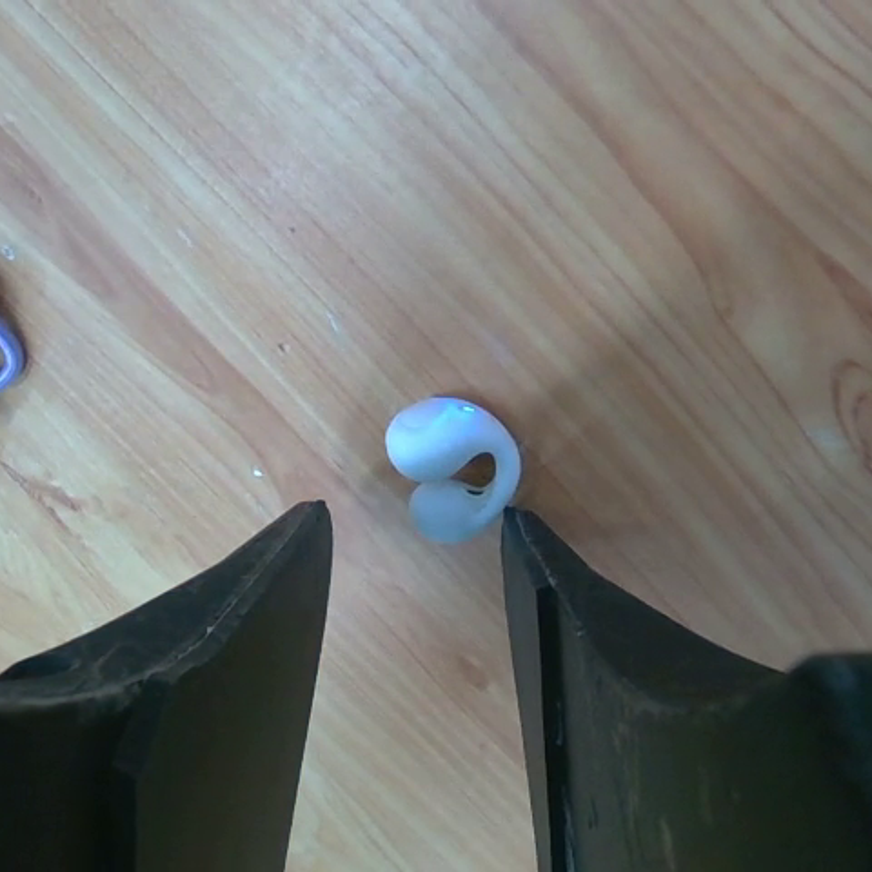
Jaw opening for the white earbud? Reply in plain English.
Around 20 millimetres, I'd say.
